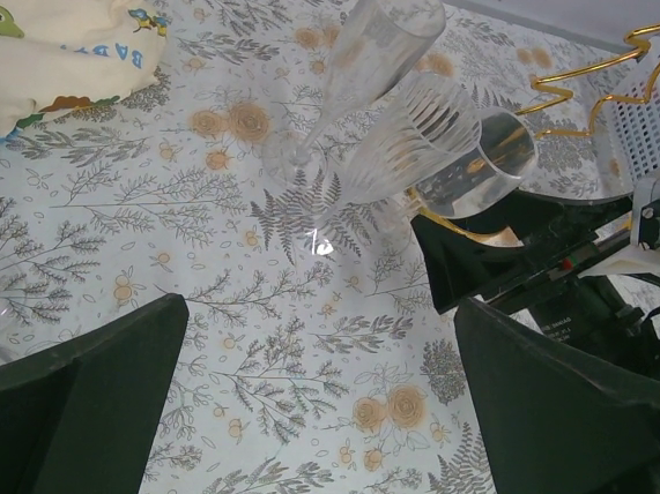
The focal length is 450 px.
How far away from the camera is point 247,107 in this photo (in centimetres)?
45.1

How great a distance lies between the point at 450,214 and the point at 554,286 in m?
0.107

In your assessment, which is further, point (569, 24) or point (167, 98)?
point (569, 24)

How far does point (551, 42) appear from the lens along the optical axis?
2.353 feet

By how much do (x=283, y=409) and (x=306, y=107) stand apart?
30.4 cm

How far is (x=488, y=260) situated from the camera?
305mm

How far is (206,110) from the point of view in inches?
16.96

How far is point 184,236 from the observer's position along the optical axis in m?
0.386

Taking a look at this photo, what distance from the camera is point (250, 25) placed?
483 mm

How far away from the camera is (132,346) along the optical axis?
10.9cm

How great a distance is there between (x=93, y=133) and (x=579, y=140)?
64.3 centimetres

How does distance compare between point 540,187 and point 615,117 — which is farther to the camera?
point 615,117

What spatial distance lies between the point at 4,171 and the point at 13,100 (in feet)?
0.205

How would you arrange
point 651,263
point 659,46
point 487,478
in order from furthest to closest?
1. point 659,46
2. point 487,478
3. point 651,263

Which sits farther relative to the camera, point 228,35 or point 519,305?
point 228,35

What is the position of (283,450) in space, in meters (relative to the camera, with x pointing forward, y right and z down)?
(0.366, -0.038, 0.167)

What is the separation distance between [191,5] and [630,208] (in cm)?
44.3

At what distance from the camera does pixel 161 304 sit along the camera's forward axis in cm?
13.1

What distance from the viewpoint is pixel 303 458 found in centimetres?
37.0

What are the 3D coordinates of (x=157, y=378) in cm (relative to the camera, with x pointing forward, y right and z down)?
(12.6, -4.9, 3.7)

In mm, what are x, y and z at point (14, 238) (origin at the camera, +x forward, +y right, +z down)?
(333, -238, -7)

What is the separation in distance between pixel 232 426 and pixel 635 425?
33.7 cm

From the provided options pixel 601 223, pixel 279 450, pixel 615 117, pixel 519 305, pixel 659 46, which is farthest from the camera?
pixel 615 117
